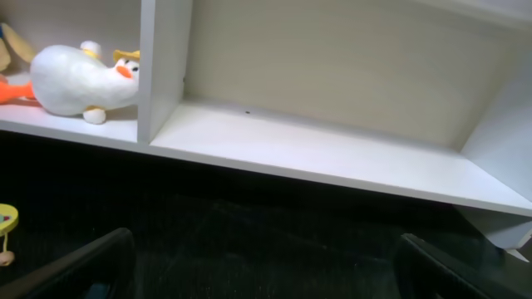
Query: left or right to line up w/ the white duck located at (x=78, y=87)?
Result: left
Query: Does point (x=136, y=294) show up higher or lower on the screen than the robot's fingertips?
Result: lower
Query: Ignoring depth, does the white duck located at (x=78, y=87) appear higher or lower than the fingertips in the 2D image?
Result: higher
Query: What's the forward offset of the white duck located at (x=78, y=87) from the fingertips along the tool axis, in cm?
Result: 20.4 centimeters
